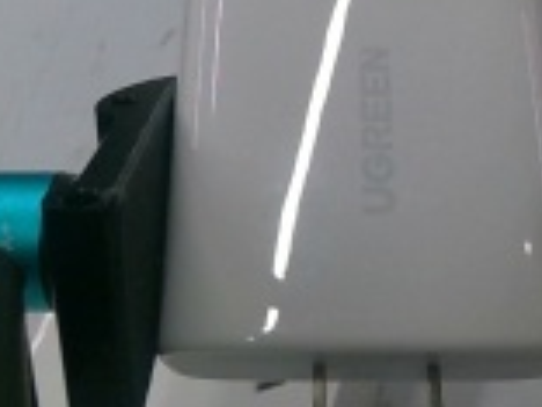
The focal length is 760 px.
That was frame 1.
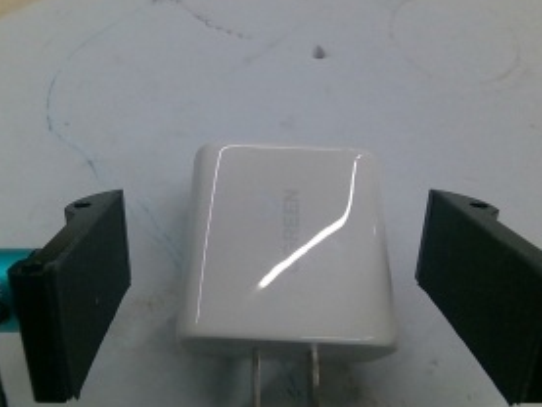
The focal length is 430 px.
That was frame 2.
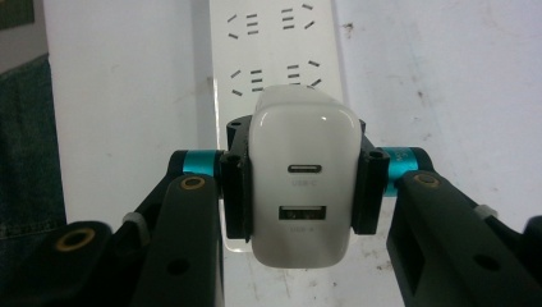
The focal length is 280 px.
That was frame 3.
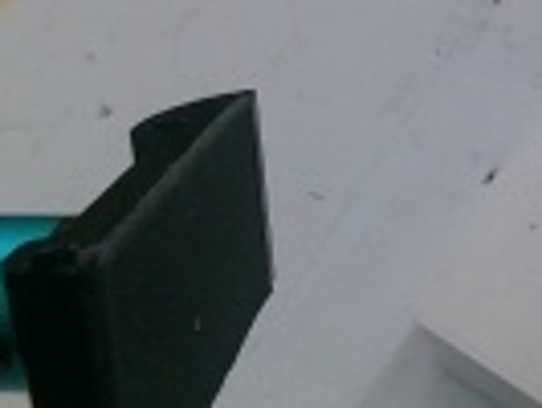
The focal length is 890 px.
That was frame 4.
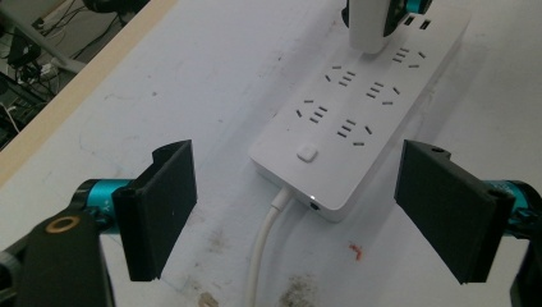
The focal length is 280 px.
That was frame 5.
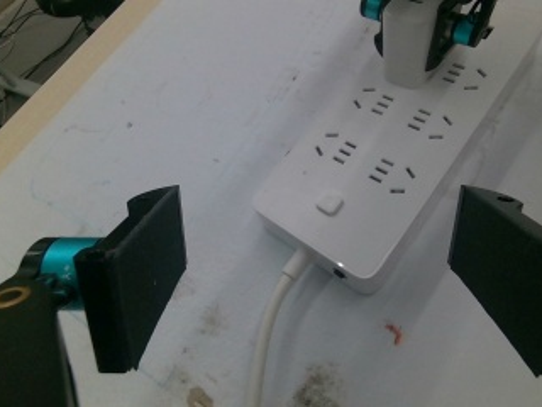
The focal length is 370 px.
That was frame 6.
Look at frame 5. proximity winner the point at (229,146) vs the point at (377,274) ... the point at (377,274)
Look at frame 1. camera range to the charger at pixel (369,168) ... 3.6 inches
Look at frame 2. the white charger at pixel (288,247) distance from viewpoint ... 3.8 inches
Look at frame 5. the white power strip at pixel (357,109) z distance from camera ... 8.5 inches
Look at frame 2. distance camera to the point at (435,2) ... 7.1 inches
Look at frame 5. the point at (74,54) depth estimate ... 62.9 inches
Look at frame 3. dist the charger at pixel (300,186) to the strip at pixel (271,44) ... 5.4 inches
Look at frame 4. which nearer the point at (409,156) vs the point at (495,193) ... the point at (495,193)
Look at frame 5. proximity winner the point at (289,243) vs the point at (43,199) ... the point at (289,243)
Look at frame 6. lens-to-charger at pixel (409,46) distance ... 8.2 inches
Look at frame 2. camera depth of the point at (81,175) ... 5.0 inches
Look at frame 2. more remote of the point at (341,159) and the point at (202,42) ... the point at (202,42)
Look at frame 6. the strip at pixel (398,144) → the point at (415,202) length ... 1.5 inches
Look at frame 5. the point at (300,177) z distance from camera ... 7.8 inches
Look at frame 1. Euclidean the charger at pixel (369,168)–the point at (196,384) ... 4.2 inches
